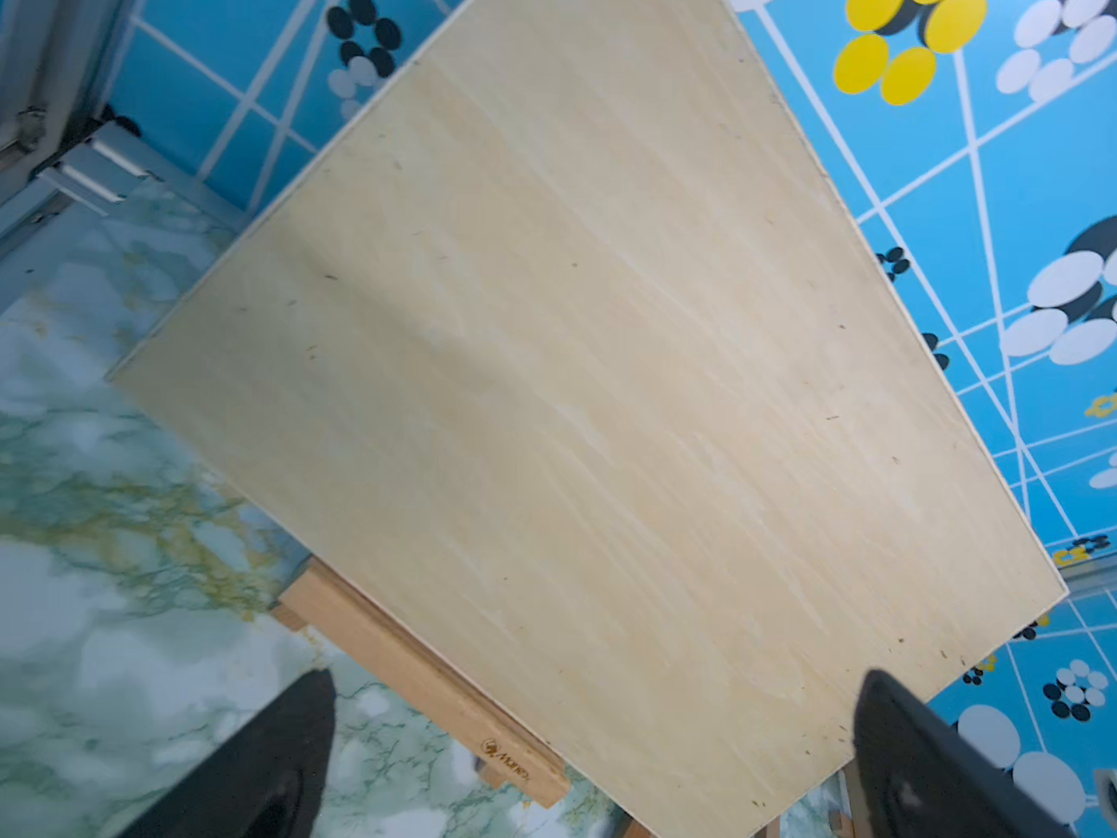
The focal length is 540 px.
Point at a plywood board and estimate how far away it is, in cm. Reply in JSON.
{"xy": [555, 366], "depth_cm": 25.1}
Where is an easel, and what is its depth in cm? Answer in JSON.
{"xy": [321, 602], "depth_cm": 27.7}
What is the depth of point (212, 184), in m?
0.401
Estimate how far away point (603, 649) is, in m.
0.303
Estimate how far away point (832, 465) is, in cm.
28.2
